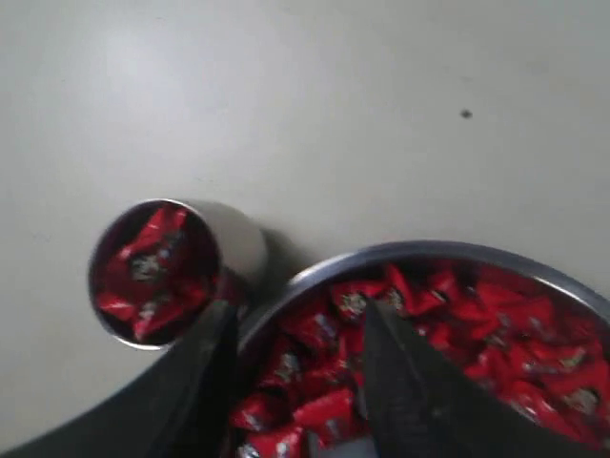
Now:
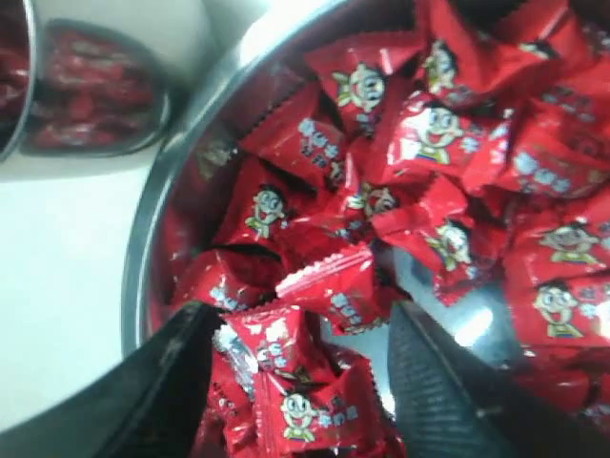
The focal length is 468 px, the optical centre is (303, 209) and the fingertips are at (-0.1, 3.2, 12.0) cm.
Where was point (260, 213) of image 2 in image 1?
[284, 367]
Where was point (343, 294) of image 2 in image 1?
[333, 419]
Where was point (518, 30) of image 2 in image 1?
[430, 285]
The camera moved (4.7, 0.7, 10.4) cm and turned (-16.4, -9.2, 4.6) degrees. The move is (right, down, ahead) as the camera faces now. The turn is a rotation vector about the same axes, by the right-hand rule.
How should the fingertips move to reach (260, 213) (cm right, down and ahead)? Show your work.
Match in image 1: (284, 367)
Lens distortion: small
With the camera's turn undone = (284, 367) rotated by (16.4, 9.2, -4.6) degrees = (366, 226)
Shift in x = 366 - 260 = 106 px
Pixels from centre = 366 - 303 = 63 px
Depth = (focal length * move right - pixels from centre * move ahead) / shift = (468 * 4.7 - 63 * 10.4) / 106 = (2199.6 - 655.2) / 106 = 1544.4 / 106 = 14.6 cm
Right of the camera = (x - centre x) * depth / focal length = (260 - 303) * 14.6 / 468 = -1.3 cm
Down from the camera = (y - centre y) * depth / focal length = (213 - 209) * 14.6 / 468 = 0.1 cm
Offset = (right, down, depth) - fingertips = (-1.3, 0.1, 14.6) - (-0.1, 3.2, 12.0) = (-1.2, -3.1, 2.6) cm
Between the fingers? no
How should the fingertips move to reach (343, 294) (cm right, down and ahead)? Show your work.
Match in image 1: (333, 419)
Lens distortion: small
With the camera's turn undone = (333, 419) rotated by (16.4, 9.2, -4.6) degrees = (416, 270)
Shift in x = 416 - 343 = 73 px
Pixels from centre = 416 - 303 = 113 px
Depth = (focal length * move right - pixels from centre * move ahead) / shift = (468 * 4.7 - 113 * 10.4) / 73 = (2199.6 - 1175.2) / 73 = 1024.4 / 73 = 14.0 cm
Right of the camera = (x - centre x) * depth / focal length = (343 - 303) * 14.0 / 468 = 1.2 cm
Down from the camera = (y - centre y) * depth / focal length = (294 - 209) * 14.0 / 468 = 2.5 cm
Offset = (right, down, depth) - fingertips = (1.2, 2.5, 14.0) - (-0.1, 3.2, 12.0) = (1.3, -0.7, 2.0) cm
Between the fingers? no
